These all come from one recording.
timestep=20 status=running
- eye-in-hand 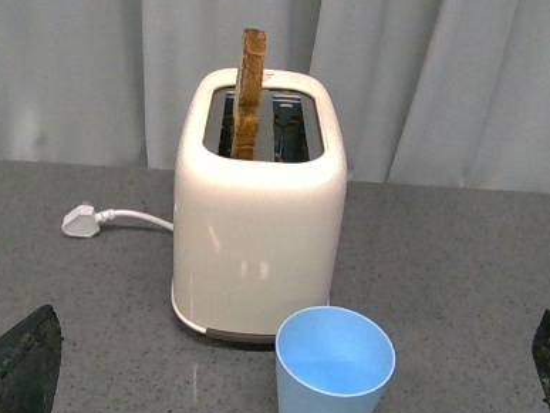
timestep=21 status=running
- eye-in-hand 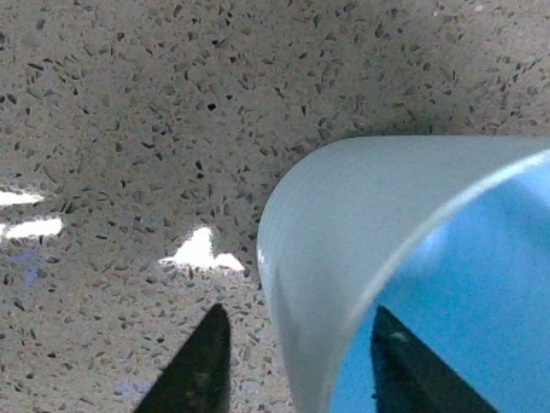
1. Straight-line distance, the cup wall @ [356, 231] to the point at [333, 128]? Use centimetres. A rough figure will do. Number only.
7
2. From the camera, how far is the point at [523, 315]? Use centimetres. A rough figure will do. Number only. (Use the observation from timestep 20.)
54
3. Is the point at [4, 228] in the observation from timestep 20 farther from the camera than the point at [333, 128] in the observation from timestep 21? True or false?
True
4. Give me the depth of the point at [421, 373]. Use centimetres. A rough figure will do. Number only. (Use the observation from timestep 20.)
47
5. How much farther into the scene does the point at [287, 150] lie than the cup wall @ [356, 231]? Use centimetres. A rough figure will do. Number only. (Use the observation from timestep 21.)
7
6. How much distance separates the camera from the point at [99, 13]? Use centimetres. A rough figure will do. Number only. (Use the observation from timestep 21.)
13
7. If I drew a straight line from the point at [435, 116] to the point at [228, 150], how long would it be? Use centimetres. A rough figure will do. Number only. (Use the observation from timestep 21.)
6
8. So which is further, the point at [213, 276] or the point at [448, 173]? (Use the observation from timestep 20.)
point at [448, 173]
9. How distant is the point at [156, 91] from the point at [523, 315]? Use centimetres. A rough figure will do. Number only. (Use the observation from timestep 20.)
46
